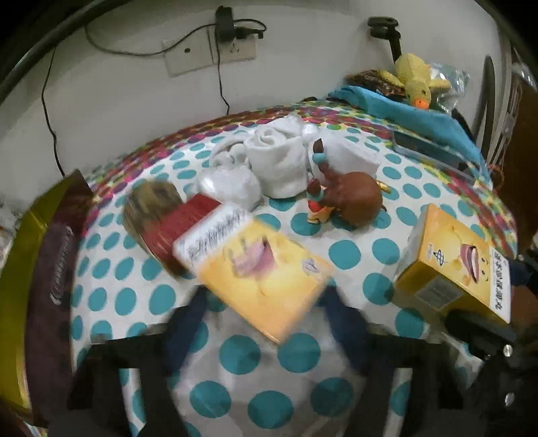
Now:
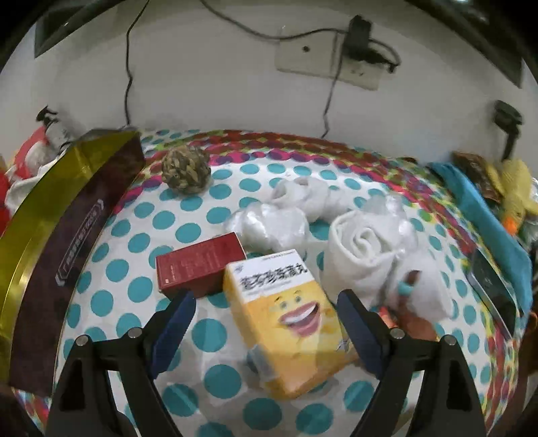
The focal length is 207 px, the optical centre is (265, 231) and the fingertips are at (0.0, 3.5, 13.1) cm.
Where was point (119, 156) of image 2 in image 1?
[68, 201]
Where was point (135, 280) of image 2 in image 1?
[118, 265]
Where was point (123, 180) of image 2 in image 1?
[80, 214]
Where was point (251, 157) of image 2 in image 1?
[175, 149]
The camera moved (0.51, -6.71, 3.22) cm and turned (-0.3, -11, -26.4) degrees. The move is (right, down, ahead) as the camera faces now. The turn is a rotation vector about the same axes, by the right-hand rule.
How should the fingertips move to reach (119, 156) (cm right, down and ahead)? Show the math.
Same point in image 1: (68, 201)
Lens distortion: too large to triangulate
Depth by eye ≈ 19.0 cm
Right of the camera ≈ -17.5 cm
Down from the camera ≈ -9.0 cm
From the fingertips = (right, down, depth) - fingertips = (-17.5, -9.0, 19.0) - (0.0, 3.5, 13.1) = (-17.5, -12.5, 5.9) cm
If I closed now, would that point be between the fingertips? no
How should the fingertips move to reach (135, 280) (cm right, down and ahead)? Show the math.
Same point in image 1: (118, 265)
Lens distortion: too large to triangulate
Depth by eye ≈ 14.5 cm
Right of the camera ≈ -10.9 cm
Down from the camera ≈ 4.0 cm
From the fingertips = (right, down, depth) - fingertips = (-10.9, 4.0, 14.5) - (0.0, 3.5, 13.1) = (-10.9, 0.5, 1.4) cm
If I closed now, would that point be between the fingertips? no
